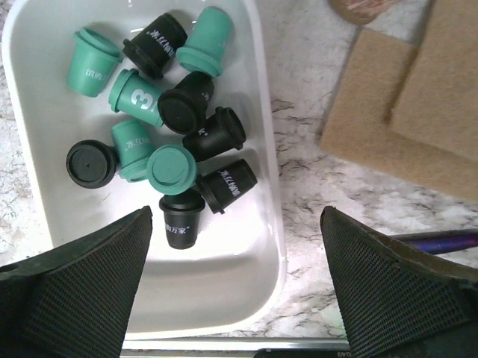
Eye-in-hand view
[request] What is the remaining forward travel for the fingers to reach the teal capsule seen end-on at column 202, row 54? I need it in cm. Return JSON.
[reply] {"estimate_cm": 11.9}
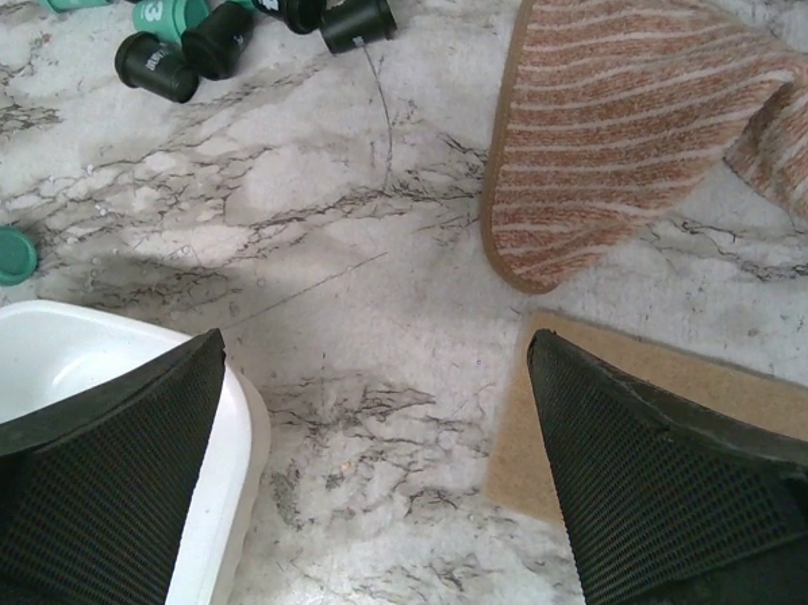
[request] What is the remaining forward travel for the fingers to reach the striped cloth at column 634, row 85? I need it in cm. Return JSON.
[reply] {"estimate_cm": 16.8}
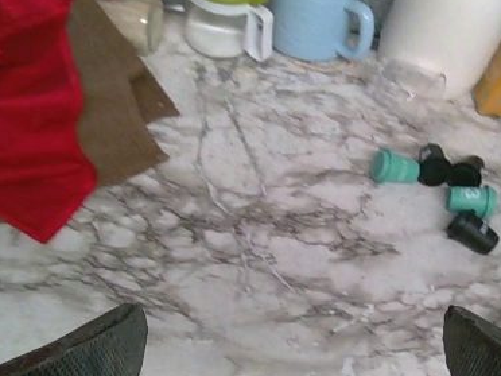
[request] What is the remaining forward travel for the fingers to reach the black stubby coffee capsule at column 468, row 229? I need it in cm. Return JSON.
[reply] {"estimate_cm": 25.7}
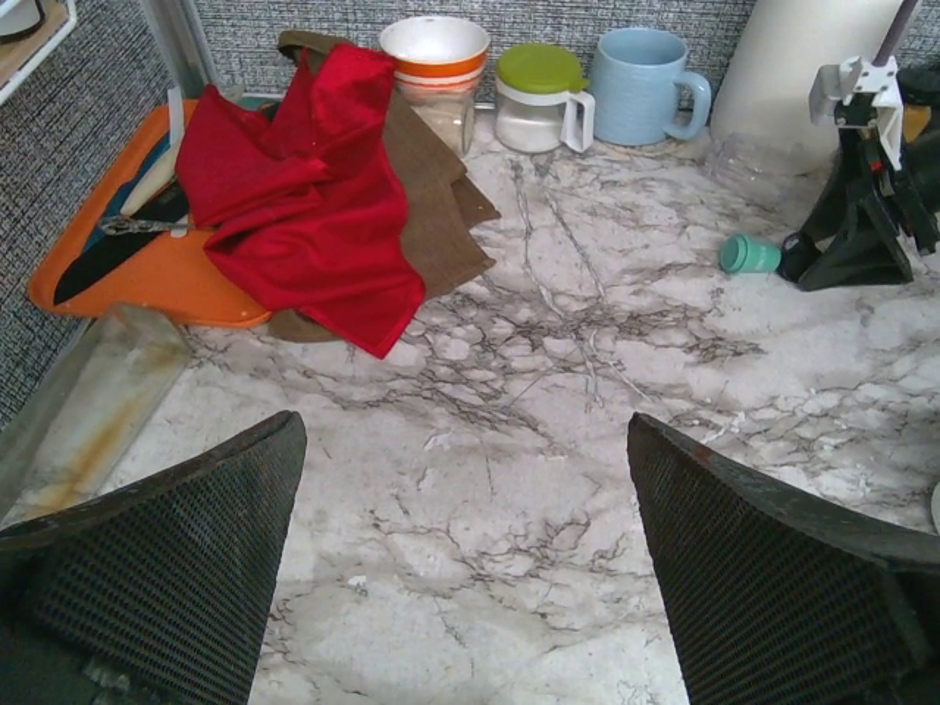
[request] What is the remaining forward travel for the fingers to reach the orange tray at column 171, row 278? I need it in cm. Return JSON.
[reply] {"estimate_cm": 28.6}
